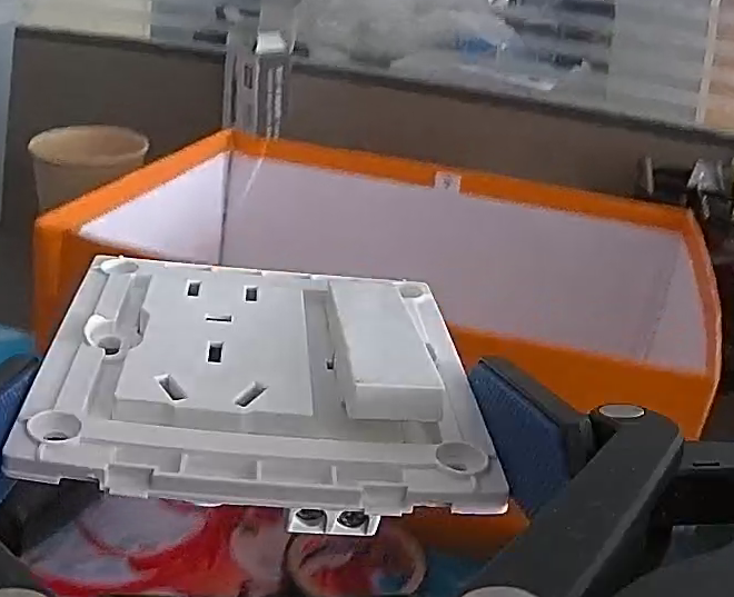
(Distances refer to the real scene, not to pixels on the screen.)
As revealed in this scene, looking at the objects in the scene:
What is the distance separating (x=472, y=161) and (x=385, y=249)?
13.1 cm

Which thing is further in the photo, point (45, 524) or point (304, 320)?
point (45, 524)

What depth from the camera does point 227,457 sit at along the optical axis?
116 millimetres

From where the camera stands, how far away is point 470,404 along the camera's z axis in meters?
0.130

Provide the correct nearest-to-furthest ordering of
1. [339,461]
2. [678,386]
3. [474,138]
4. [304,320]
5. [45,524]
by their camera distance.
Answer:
[339,461]
[304,320]
[678,386]
[45,524]
[474,138]

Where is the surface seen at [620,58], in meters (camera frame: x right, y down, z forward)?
(0.178, -0.159, 0.540)

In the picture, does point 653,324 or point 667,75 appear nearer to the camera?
point 653,324

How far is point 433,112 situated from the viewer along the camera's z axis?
588mm

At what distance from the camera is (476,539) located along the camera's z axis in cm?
32.1

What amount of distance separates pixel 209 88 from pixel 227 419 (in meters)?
0.551

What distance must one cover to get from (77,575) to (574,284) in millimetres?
312

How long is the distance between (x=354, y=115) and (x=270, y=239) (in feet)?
0.461

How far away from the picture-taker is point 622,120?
1.801 feet

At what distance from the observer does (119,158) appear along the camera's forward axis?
47.4cm

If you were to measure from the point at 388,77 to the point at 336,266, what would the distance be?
16.3 centimetres

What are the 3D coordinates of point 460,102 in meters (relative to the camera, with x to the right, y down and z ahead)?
(0.069, -0.137, 0.580)

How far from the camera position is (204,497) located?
0.370 feet

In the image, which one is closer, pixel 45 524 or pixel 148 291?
pixel 148 291

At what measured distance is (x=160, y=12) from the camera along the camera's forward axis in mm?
635

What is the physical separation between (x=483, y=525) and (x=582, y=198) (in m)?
0.212

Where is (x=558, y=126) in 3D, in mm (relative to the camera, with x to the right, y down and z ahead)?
(136, -117, 563)

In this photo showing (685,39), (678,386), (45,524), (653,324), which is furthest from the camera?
(685,39)

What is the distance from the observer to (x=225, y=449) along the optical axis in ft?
0.386
